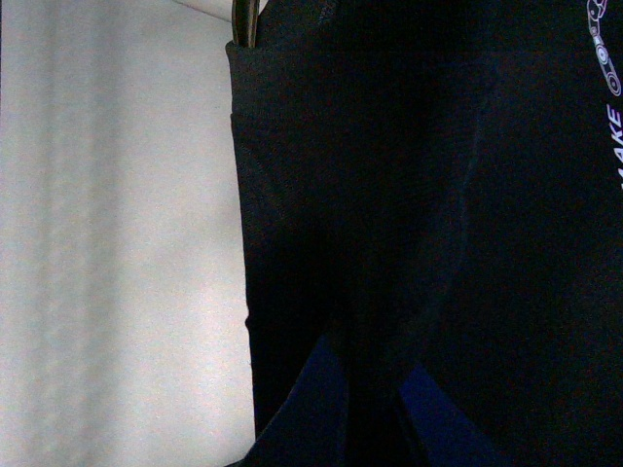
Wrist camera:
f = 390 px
Give me the depth of the surface at (415, 222). 3 in
How far does the fabric at (409, 195) lie from the point of view of this shot? 3 in
Range to the surface at (572, 136)? 8 in
Depth estimate for the surface at (269, 255), please. 5 in
Depth comparison between the surface at (318, 125) and the surface at (588, 283): which is farther? the surface at (588, 283)
